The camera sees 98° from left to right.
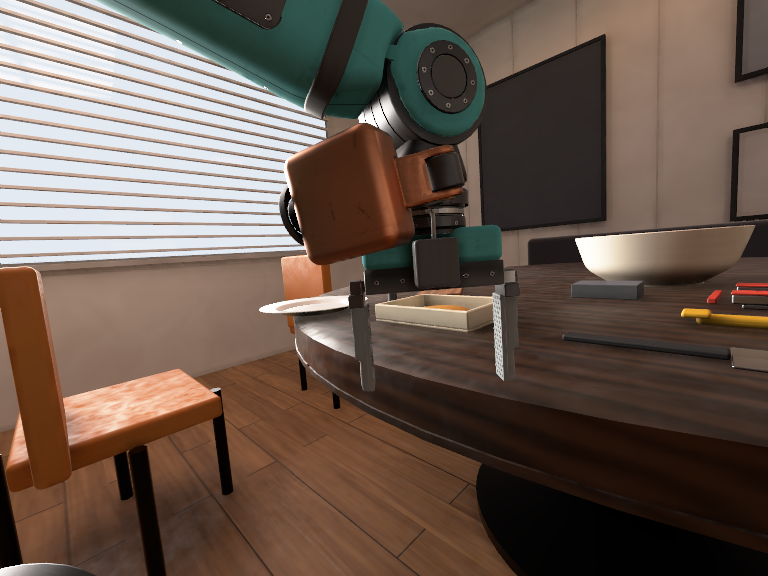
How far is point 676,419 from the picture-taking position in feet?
0.759

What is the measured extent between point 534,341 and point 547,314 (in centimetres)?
18.3

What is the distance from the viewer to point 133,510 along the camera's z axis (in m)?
1.280

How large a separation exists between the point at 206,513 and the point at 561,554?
120.2 cm

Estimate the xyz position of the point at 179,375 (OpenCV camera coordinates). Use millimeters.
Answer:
(-825, 353, 1339)

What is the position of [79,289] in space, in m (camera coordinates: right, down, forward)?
(-2.076, 0.010, 2.263)

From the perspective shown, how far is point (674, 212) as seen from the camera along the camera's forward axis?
2405mm

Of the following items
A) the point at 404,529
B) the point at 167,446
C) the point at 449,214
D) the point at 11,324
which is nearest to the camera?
the point at 449,214

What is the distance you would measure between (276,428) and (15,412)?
5.635 feet

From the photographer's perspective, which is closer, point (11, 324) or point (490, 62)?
point (11, 324)

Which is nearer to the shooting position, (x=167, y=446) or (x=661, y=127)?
(x=167, y=446)

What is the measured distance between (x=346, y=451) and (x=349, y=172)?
1629 mm

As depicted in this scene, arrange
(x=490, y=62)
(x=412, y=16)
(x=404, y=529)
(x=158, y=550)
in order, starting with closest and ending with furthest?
(x=158, y=550), (x=404, y=529), (x=412, y=16), (x=490, y=62)

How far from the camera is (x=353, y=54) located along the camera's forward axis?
0.706 feet

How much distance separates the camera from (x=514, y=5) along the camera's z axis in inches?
115.01

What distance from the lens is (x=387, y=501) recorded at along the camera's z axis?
48.52 inches

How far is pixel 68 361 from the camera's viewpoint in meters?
2.232

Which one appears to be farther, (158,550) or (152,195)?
(152,195)

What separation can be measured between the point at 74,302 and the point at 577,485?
299.9 cm

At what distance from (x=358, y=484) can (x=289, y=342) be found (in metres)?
2.246

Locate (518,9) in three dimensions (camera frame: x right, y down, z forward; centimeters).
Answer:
(120.2, -248.9, 296.8)

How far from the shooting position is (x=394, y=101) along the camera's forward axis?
22.9 centimetres

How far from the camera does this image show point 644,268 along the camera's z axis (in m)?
0.776
